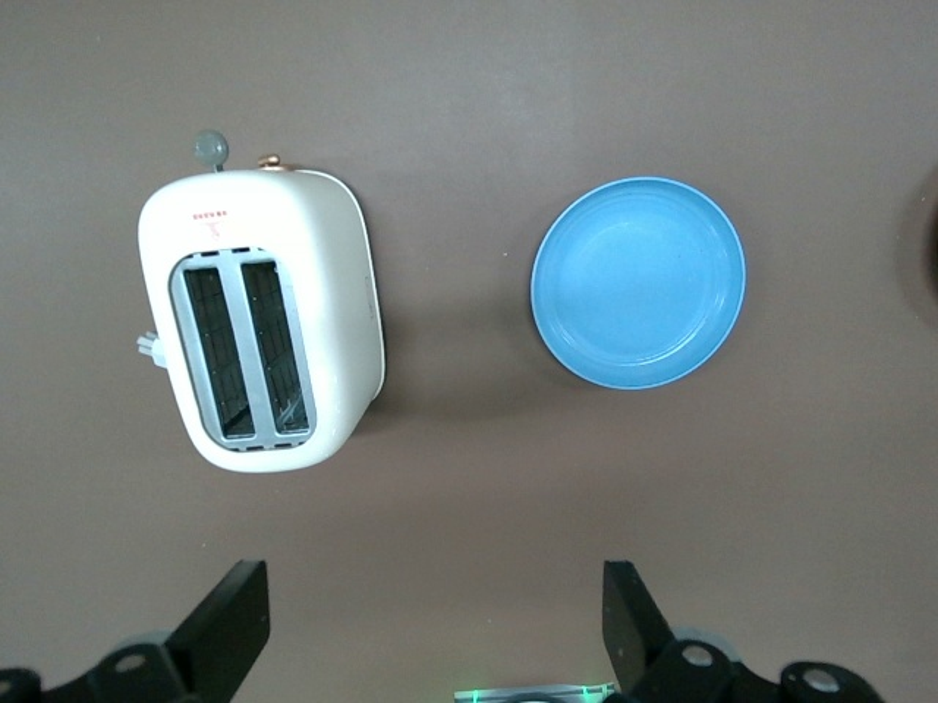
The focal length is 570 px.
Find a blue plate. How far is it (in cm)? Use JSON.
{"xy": [639, 267], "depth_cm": 53.7}
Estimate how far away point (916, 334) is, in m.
0.55
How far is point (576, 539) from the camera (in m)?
0.62
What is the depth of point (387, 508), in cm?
61.8
